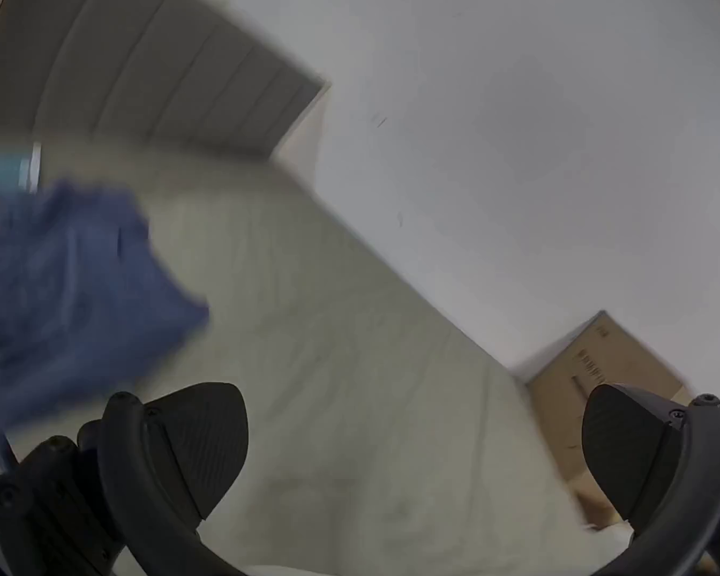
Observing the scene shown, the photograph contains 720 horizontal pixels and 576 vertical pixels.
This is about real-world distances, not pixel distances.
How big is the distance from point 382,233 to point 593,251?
2.833ft

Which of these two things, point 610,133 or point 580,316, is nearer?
point 610,133

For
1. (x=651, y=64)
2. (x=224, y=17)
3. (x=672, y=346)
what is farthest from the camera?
(x=672, y=346)

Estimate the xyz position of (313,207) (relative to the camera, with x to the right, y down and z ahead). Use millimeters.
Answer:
(-169, -280, 1048)

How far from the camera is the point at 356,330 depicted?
0.70 metres

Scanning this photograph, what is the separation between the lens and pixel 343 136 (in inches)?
41.58

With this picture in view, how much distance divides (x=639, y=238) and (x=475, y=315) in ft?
2.61

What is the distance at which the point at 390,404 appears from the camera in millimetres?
584

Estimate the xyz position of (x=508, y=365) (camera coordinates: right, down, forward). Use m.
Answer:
(0.636, 0.365, 1.219)

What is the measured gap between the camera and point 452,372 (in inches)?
34.35

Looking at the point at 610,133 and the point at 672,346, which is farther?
the point at 672,346

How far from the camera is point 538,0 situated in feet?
2.10

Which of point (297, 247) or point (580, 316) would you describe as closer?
point (297, 247)

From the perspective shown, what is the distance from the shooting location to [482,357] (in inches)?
44.30

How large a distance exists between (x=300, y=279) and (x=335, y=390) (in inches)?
10.67

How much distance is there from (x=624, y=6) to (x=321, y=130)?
1439 millimetres

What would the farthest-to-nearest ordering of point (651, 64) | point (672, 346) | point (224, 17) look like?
point (672, 346), point (651, 64), point (224, 17)

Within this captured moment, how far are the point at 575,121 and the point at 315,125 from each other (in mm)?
1002

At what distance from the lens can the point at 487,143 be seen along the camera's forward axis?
3.044 ft

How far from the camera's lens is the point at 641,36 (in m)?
0.55

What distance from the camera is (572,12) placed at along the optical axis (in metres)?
0.62

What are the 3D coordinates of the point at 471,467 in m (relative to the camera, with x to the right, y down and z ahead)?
(0.217, 0.397, 0.561)

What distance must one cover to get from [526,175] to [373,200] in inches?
23.06
